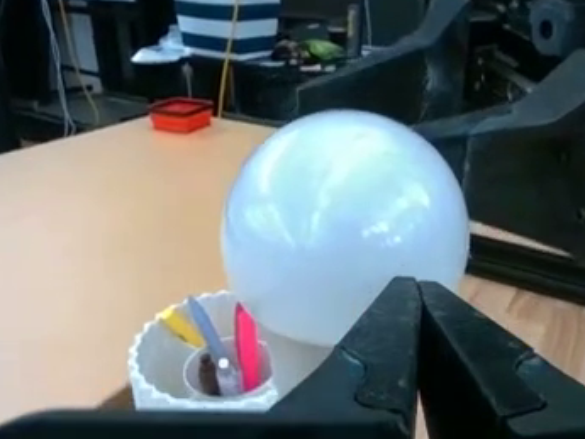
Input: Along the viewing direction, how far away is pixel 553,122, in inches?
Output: Depth: 5.5 in.
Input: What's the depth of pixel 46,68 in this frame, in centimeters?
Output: It's 337.9 cm away.
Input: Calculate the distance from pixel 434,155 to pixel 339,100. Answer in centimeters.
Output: ~7.4 cm
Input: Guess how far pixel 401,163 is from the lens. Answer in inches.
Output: Maybe 4.9 in.
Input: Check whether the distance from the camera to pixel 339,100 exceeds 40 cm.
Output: No
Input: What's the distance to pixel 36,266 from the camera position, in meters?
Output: The depth is 0.694 m.
